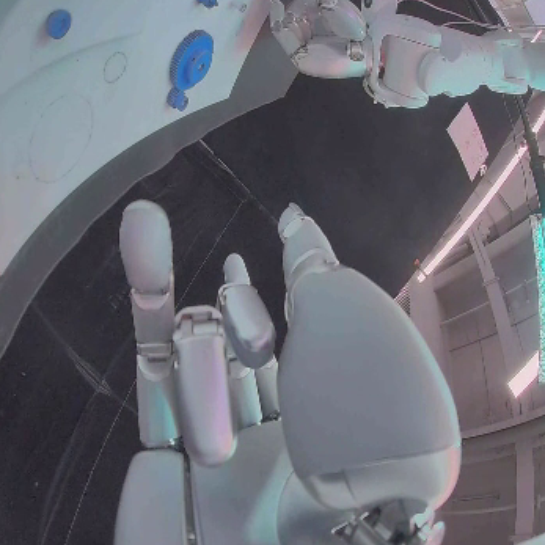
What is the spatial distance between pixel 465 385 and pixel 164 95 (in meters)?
3.141

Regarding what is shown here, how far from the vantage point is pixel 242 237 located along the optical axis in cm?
90.2

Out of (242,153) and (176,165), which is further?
(242,153)

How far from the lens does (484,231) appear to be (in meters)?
2.006

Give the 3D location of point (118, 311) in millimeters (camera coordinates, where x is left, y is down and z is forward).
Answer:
(511, 93, 599)

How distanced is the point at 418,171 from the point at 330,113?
50.6 centimetres

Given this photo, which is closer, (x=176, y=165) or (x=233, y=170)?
(x=176, y=165)

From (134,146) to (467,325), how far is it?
3.285 m

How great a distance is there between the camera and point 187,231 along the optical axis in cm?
77.7

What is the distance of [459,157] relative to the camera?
798 millimetres

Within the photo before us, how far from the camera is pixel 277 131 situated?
2.969ft

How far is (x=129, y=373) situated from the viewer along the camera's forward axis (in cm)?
57.4

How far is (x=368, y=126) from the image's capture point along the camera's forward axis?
84.6 centimetres

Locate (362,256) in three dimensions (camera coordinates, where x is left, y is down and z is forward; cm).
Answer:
(-47.9, -7.3, 107.3)

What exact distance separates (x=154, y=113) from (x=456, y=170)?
1313mm

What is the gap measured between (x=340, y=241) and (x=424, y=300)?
177.8 centimetres

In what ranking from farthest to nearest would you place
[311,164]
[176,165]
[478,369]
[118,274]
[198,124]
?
1. [478,369]
2. [311,164]
3. [176,165]
4. [118,274]
5. [198,124]

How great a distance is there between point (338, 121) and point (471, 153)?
78.5 cm

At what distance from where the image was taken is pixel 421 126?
2.614 ft

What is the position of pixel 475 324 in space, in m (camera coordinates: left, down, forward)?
(-2.603, 0.497, 1.893)

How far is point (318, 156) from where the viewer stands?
0.927 m

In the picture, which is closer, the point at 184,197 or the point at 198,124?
the point at 198,124

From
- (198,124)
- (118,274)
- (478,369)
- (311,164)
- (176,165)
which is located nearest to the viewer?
(198,124)
